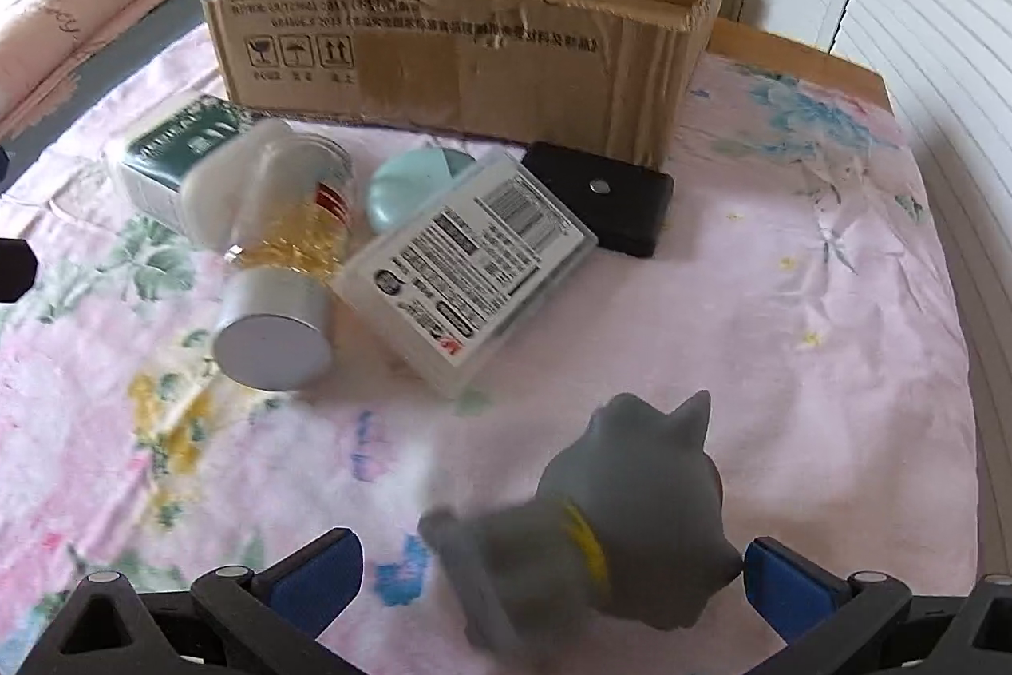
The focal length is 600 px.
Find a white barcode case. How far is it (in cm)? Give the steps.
Position in the image: (440, 286)
Edge pixels: (416, 216), (520, 317)
Span in the image = √((520 - 416)² + (317 - 216)²) = 145 px
Physical span ≈ 4.9 cm
Depth = focal length · physical span / span in the image = 600 · 4.9 / 145 = 20.3 cm
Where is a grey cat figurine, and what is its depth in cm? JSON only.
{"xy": [617, 531], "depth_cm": 11.6}
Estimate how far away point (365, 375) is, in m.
0.19
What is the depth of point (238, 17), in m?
0.22
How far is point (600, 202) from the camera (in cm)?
23.3
